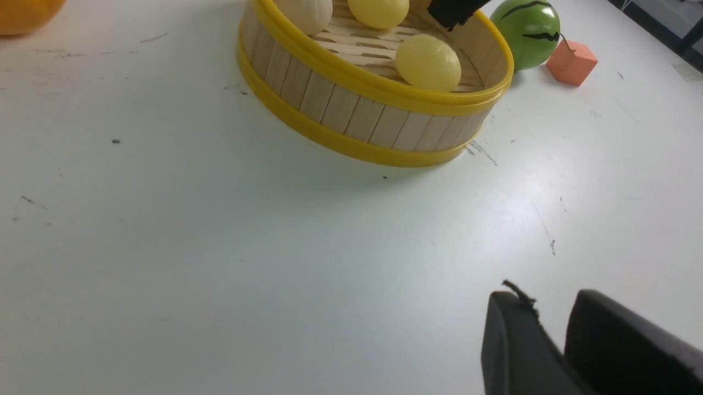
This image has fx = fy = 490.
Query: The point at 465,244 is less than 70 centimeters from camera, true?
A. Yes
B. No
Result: A
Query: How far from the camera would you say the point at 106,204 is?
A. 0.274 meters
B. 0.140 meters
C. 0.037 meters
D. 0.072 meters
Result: A
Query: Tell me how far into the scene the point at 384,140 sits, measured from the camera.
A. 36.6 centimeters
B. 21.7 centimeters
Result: A
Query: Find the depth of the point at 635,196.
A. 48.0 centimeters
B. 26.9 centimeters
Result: A
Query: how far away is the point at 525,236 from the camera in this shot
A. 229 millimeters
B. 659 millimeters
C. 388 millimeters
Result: C
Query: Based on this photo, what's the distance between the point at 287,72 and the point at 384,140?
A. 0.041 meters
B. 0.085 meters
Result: B
